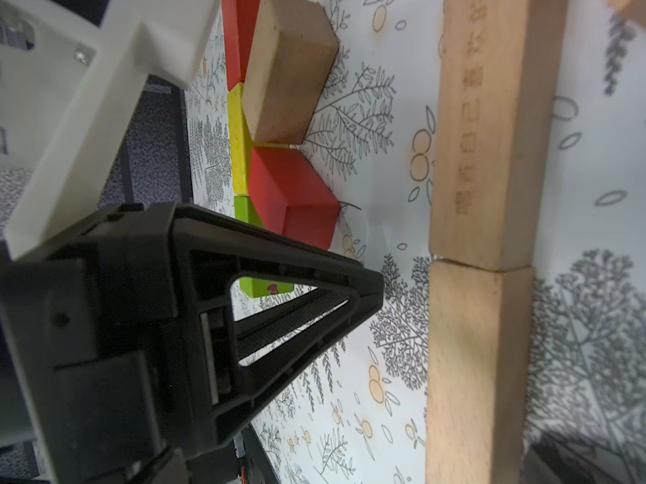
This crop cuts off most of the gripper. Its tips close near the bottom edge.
The horizontal offset in the image from the tool tip to the plain block near (x=475, y=410) is 34 millimetres to the right.
Measured in the wrist cam image, the plain block near (x=475, y=410)'s vertical distance from the end effector's aim line is 14 millimetres up.
The along-axis distance from the fingertips to the plain block near (x=475, y=410) works out to 5 millimetres.
